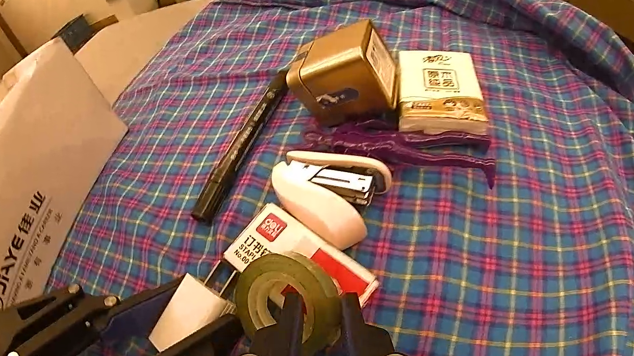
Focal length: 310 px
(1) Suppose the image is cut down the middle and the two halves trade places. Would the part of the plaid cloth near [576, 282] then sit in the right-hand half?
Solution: no
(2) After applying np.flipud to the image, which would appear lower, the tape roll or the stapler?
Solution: the stapler
